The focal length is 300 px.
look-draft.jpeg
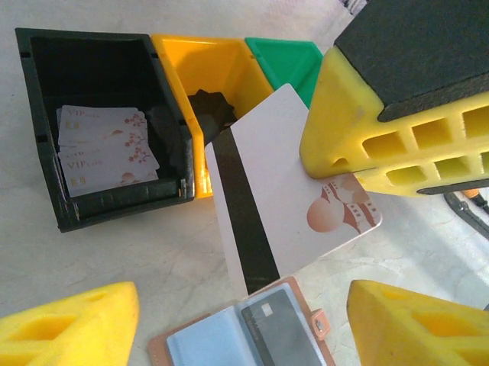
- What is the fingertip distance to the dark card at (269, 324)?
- 0.217 m.
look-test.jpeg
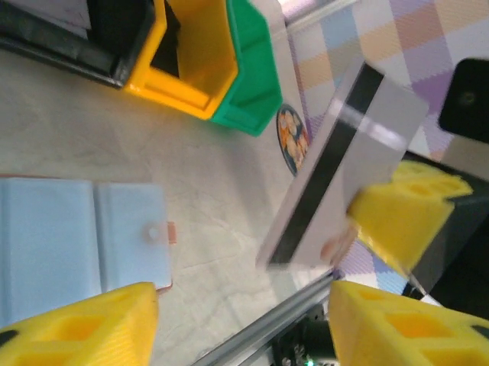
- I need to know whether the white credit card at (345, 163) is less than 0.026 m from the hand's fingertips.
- No.
